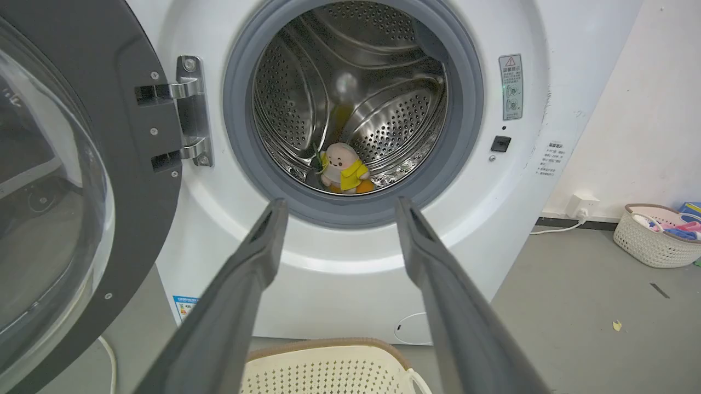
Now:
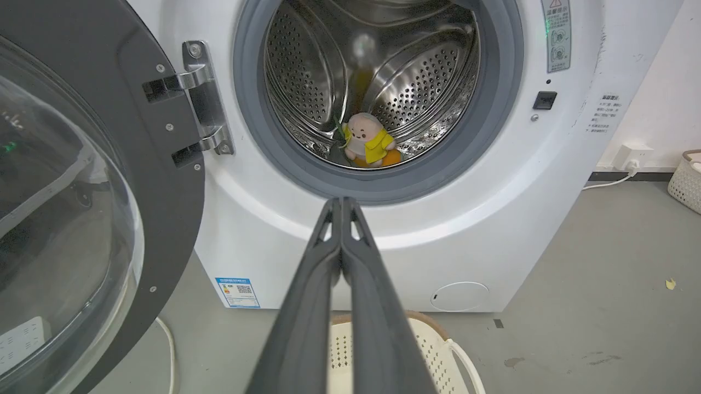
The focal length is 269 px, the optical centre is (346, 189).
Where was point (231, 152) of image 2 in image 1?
[209, 164]
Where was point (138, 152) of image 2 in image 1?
[118, 152]
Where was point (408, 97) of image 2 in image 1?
[384, 134]
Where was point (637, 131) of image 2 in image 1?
[585, 183]
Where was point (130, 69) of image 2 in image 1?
[126, 72]
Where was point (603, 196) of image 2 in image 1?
[555, 240]
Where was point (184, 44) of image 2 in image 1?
[179, 57]
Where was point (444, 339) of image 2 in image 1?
[406, 369]
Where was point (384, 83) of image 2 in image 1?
[363, 119]
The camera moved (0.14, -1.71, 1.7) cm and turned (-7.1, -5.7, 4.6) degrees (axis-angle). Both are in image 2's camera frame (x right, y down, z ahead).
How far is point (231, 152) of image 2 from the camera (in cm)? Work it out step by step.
Same point in image 1: (209, 164)
Lens distortion: small
With the camera's turn undone = (209, 164) rotated by (7.1, 5.7, -4.6) degrees = (236, 142)
Disparity in y = 142 - 152 = -10 px
Pixels from centre = 142 - 189 = -47 px
Depth = (focal length * move down - pixels from centre * move ahead) / disparity = (269 * (-1.71) - (-47) * 1.7) / (-10) = (-459.99 - (-79.9)) / (-10) = -380.09 / (-10) = 38.0 cm
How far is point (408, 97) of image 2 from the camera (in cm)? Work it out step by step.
Same point in image 1: (384, 134)
Lens distortion: small
With the camera's turn undone = (384, 134) rotated by (7.1, 5.7, -4.6) degrees = (407, 93)
Disparity in y = 93 - 97 = -4 px, too small to triangulate
Depth by eye ≈ 56.2 cm
